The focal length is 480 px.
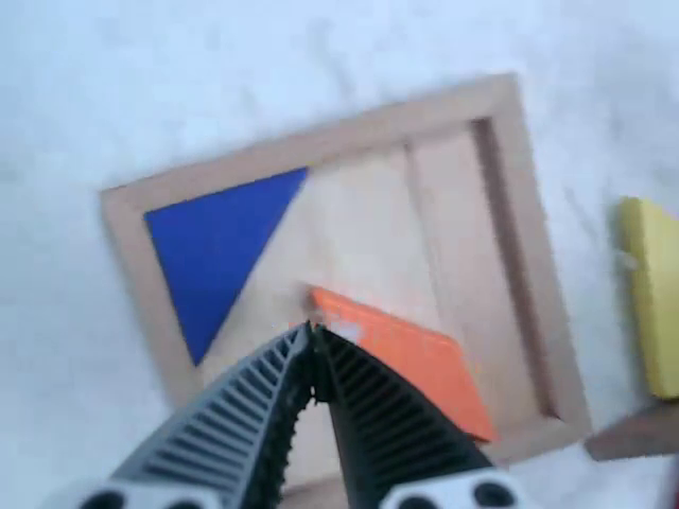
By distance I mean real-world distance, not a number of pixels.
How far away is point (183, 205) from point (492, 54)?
10.0cm

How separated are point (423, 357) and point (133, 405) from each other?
0.093 m

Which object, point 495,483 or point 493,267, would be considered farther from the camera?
point 493,267

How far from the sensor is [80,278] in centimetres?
14.3

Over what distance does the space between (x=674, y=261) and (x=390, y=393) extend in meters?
0.113

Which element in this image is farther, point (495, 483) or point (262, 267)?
point (262, 267)

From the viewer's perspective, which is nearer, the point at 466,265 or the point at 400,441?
the point at 400,441

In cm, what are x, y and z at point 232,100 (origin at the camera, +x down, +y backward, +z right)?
(-4.5, -13.8, -3.1)

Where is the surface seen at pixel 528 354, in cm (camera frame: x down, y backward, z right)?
(3.2, -15.7, 6.2)

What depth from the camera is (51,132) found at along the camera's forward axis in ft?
0.450

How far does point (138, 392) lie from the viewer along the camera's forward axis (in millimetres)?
149

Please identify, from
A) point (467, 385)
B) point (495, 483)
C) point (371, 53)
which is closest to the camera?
point (495, 483)

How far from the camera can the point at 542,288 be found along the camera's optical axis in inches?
5.97

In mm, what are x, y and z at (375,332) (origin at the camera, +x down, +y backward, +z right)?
(24, -155, 11)

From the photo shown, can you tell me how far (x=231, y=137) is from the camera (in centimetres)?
13.9

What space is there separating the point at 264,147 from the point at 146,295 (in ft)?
0.186

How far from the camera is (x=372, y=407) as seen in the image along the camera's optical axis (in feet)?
0.320

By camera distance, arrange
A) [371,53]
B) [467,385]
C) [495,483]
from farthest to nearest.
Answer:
[467,385] → [371,53] → [495,483]

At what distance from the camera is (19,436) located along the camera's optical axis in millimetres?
150

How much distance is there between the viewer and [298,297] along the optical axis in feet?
0.495

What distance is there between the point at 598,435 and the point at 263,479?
128mm

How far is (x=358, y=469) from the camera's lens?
0.086m

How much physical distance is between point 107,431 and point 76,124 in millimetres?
93
